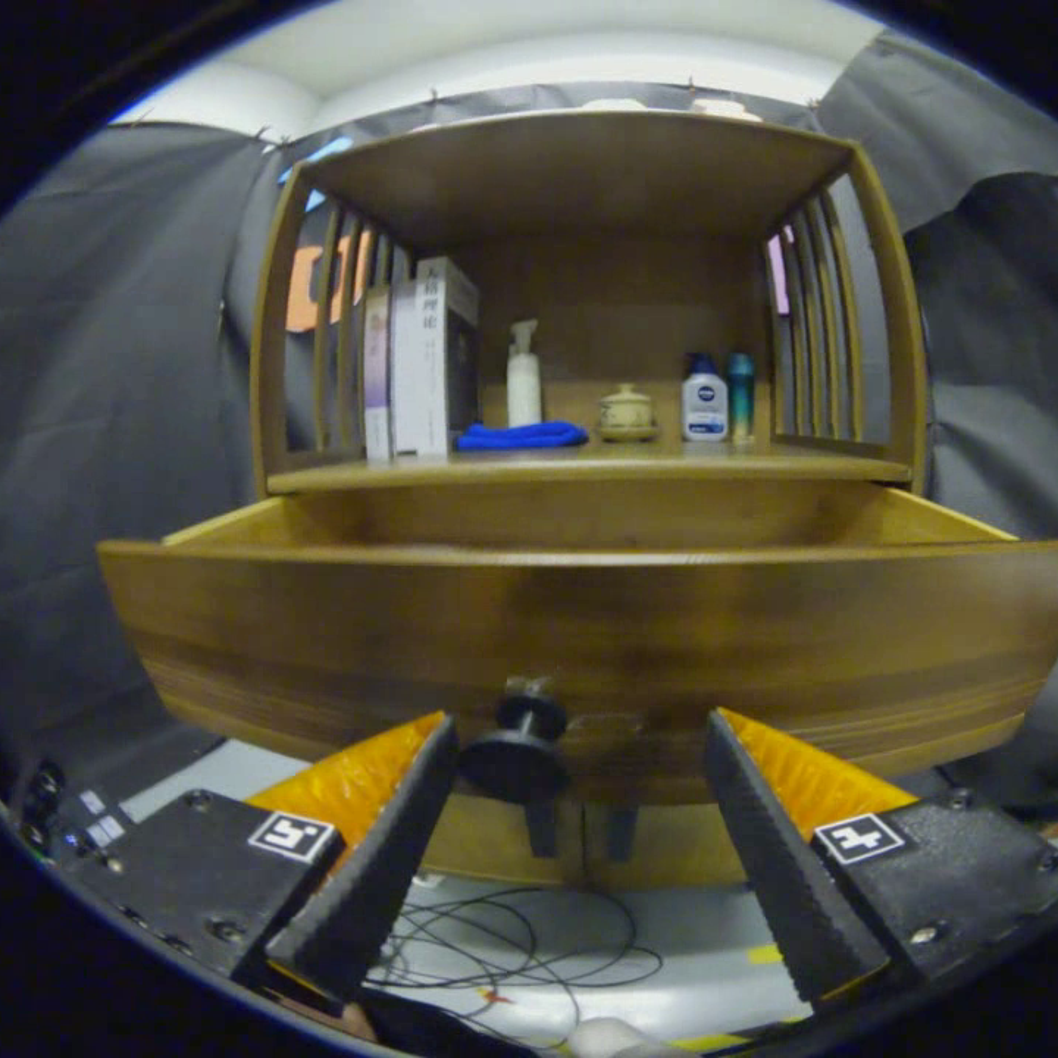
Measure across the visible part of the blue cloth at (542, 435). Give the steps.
True span ≈ 14.4 cm
Opposite edges: (461, 437), (586, 435)
Apparent span = √((586 − 461)² + (437 − 435)²) = 125 px
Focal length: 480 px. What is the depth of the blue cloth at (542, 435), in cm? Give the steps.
Distance from the camera = focal length × true span / apparent span = 480 × 14.4 / 125 = 55.3 cm
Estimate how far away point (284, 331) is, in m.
0.32
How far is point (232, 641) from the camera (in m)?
0.17
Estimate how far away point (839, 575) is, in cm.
14.8
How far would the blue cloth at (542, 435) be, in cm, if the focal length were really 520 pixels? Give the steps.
Distance from the camera = focal length × true span / apparent span = 520 × 14.4 / 125 = 59.9 cm
